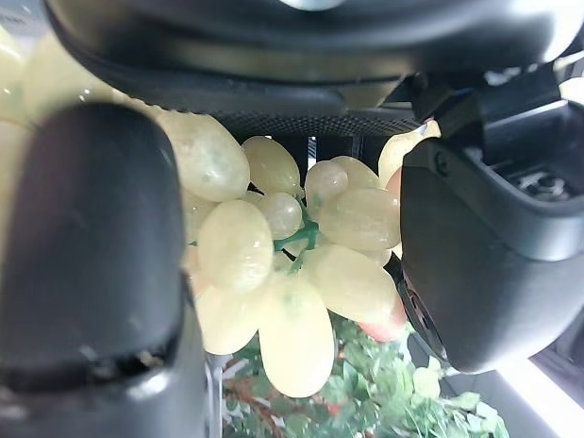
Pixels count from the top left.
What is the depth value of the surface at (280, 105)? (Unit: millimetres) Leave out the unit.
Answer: 60
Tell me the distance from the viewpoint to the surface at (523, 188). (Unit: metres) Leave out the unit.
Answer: 0.046
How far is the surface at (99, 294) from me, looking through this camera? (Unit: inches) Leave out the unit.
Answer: 2.0
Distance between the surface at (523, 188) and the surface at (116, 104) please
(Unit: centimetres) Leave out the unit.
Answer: 8.4
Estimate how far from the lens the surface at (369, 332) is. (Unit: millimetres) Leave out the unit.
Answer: 98
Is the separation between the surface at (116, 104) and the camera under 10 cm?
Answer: yes
